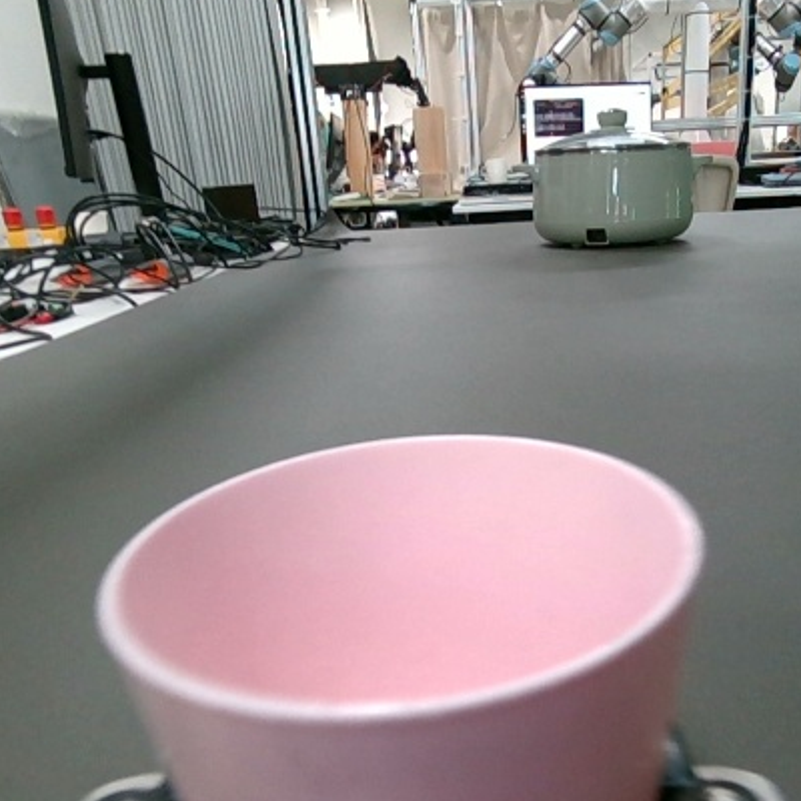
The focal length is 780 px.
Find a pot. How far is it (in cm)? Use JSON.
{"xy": [615, 187], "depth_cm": 110.1}
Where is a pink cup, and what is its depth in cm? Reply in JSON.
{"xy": [397, 651], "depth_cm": 12.8}
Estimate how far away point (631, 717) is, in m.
0.093
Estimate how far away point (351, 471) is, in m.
0.121
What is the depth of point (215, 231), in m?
1.355
